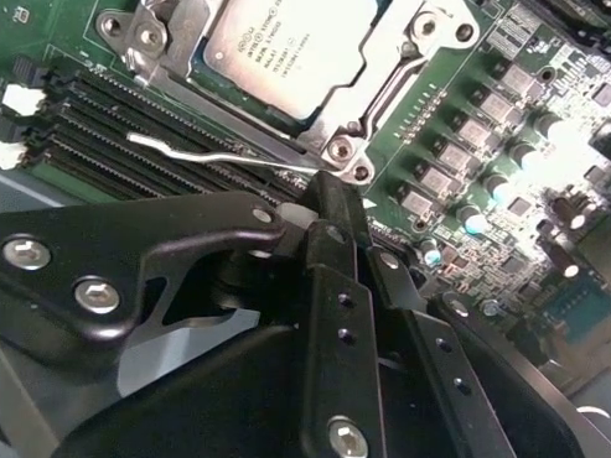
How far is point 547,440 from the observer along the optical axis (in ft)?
0.30

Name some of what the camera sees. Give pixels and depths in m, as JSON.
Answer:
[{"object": "cpu", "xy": [298, 25], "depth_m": 0.146}]

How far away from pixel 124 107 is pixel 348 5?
8.0cm

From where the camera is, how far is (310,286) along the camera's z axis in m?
0.09

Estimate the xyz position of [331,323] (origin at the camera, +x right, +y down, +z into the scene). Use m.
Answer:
(0.004, 0.016, 0.084)

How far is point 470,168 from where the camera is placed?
7.07 inches

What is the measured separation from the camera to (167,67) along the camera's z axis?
154 millimetres

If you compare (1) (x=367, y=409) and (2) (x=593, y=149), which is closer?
(1) (x=367, y=409)

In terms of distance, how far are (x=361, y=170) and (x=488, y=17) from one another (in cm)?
6.4

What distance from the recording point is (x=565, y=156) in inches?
7.02

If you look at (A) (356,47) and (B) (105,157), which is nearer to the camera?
(A) (356,47)

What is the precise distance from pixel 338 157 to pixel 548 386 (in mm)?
96

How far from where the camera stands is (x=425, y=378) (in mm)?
84

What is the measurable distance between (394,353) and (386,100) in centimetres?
9.4

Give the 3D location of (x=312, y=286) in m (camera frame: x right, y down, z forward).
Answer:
(0.001, 0.011, 0.093)

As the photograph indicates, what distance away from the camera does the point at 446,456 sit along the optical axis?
0.233ft

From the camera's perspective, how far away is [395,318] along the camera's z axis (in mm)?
101

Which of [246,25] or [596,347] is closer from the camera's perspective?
[246,25]
